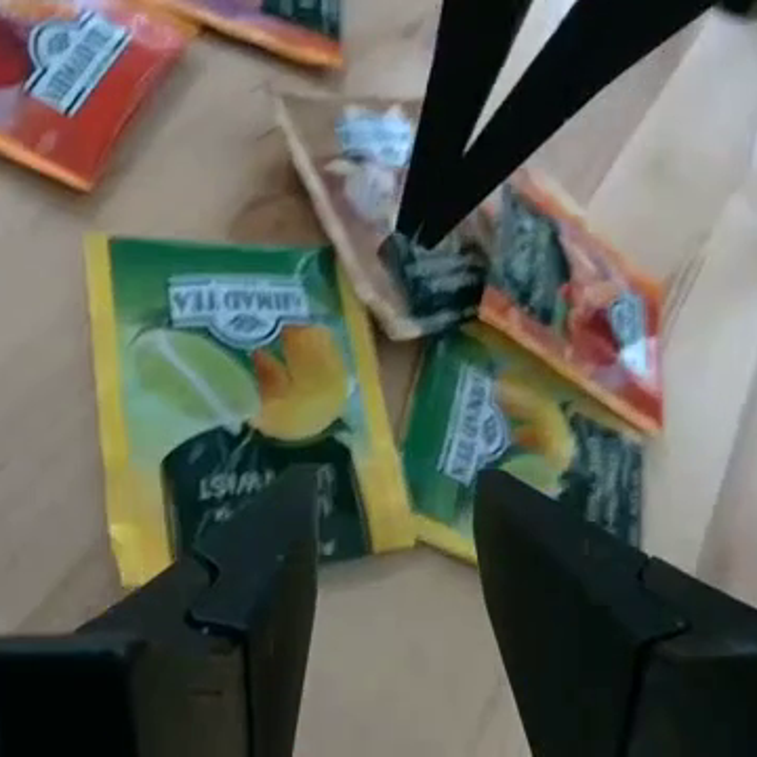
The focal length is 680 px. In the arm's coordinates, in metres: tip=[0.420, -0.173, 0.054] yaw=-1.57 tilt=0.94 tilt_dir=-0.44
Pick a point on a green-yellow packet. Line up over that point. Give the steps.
Green-yellow packet: at (238, 371)
Where the gripper would land: (290, 557)
Offset right in the picture ≈ -0.016 m
Offset up in the picture ≈ 0.038 m
Picture right, in the arm's axes = (cos(yaw), sin(yaw)) = (cos(-1.57), sin(-1.57)) = (0.001, -1.000)
Picture up, in the arm's axes = (-sin(yaw), cos(yaw)) = (1.000, 0.001)
Move = offset right · picture right + offset up · picture up = -0.016 · (0.001, -1.000) + 0.038 · (1.000, 0.001) = (0.038, 0.016) m
New position = tip + move = (0.420, -0.173) + (0.038, 0.016) = (0.458, -0.157) m
Distance to move = √(0.038² + 0.016²) = 0.041 m
Lined up already (within 0.02 m)? 0.041 ≥ 0.02, so no
